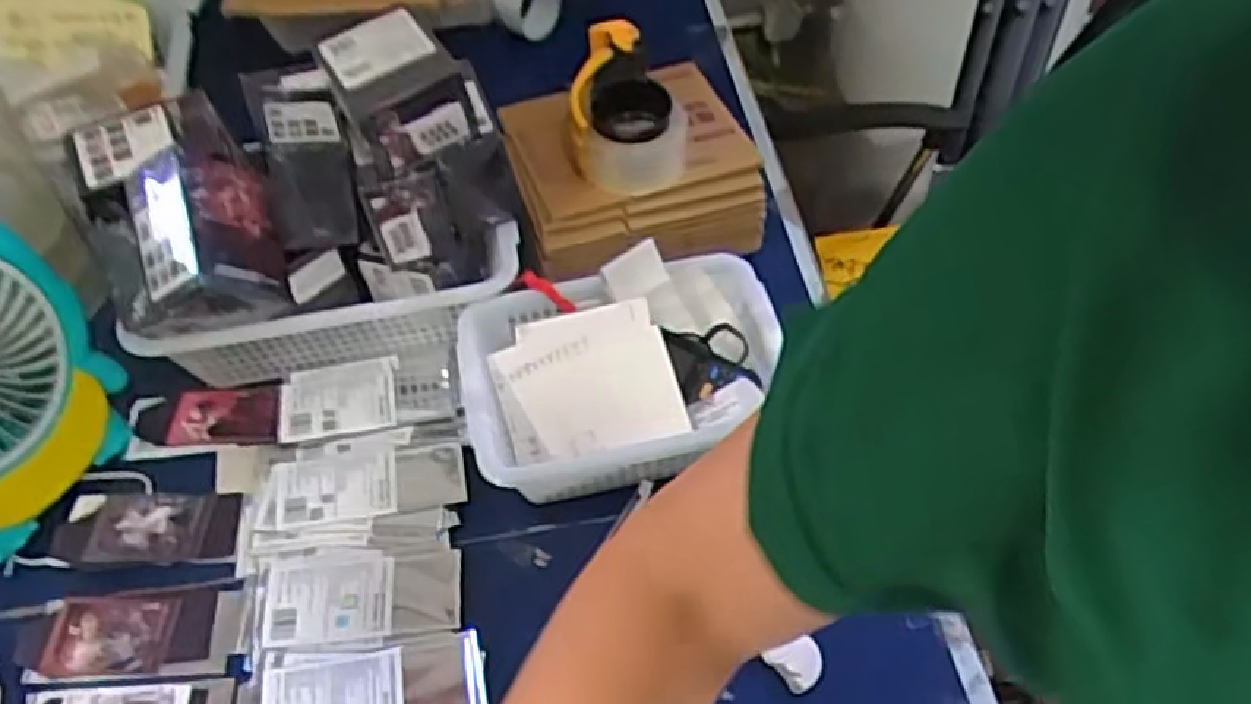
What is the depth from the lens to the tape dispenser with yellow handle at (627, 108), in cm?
92.2
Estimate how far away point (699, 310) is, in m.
0.748
